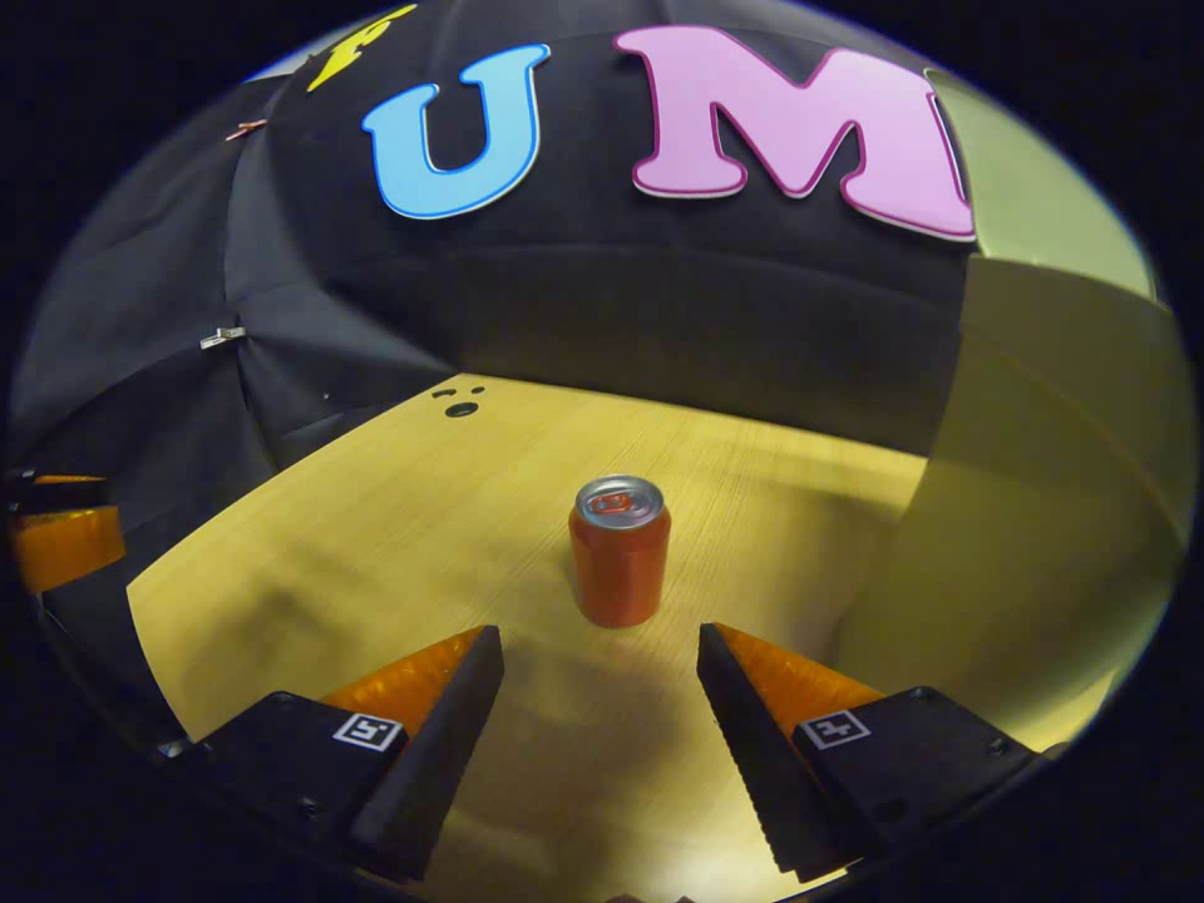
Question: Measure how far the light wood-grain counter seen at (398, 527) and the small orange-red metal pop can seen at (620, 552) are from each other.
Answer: 10.8 in

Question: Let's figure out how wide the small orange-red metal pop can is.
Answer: 2.4 in

